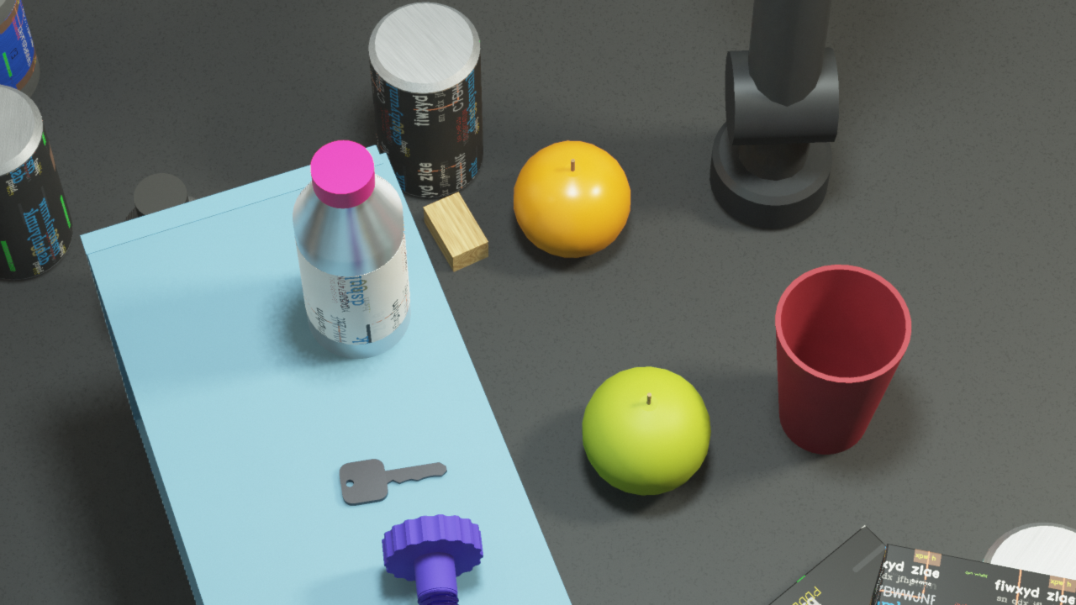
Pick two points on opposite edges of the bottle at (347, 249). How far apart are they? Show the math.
True span: about 5.2 cm
Opposite edges: (298, 255), (405, 243)
Span in the image = sqrt((405 - 298)^2 + (255 - 243)^2) = 108 px
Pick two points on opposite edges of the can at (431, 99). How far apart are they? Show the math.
True span: about 6.5 cm
Opposite edges: (373, 103), (481, 96)
Span in the image = sqrt((481 - 373)^2 + (103 - 96)^2) = 108 px
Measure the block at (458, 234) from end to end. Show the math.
True span: about 4.5 cm
Opposite edges: (438, 200), (474, 262)
Span in the image = sqrt((474 - 438)^2 + (262 - 200)^2) = 72 px
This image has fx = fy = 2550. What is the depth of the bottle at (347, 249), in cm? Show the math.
Distance = focal length * true span / span in the image = 2550 * 5.2 / 108 = 122.8 cm
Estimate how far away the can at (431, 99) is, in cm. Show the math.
Distance = focal length * true span / span in the image = 2550 * 6.5 / 108 = 153.5 cm
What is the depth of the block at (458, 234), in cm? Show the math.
Distance = focal length * true span / span in the image = 2550 * 4.5 / 72 = 159.4 cm
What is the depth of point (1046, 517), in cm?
148.4
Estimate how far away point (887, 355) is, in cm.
146.1
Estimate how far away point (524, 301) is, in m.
1.556
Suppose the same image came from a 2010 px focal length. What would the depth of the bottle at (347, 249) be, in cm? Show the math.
Distance = focal length * true span / span in the image = 2010 * 5.2 / 108 = 96.8 cm
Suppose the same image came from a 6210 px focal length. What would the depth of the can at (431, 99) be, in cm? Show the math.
Distance = focal length * true span / span in the image = 6210 * 6.5 / 108 = 373.8 cm
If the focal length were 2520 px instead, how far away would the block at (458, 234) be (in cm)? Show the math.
Distance = focal length * true span / span in the image = 2520 * 4.5 / 72 = 157.5 cm
